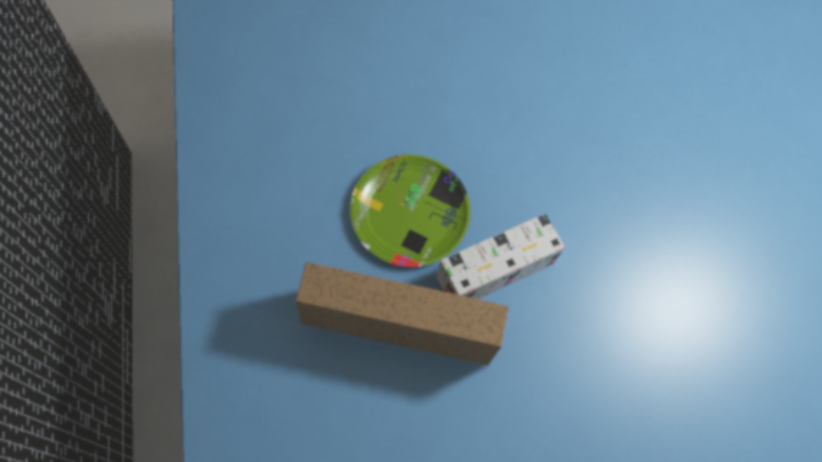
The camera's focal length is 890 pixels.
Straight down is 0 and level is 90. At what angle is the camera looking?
20 degrees
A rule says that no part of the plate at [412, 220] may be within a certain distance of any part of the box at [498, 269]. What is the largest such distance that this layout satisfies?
0.014 metres
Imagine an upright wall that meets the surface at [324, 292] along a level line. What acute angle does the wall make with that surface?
90 degrees
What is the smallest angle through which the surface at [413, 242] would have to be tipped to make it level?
0 degrees
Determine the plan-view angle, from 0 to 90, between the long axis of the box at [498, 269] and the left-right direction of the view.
26 degrees
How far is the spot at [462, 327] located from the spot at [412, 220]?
0.204 metres
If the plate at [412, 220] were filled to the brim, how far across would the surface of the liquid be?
0.147 metres
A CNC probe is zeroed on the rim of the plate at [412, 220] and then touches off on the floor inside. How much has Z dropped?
0.011 metres
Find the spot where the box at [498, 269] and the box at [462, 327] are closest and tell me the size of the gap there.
0.011 metres
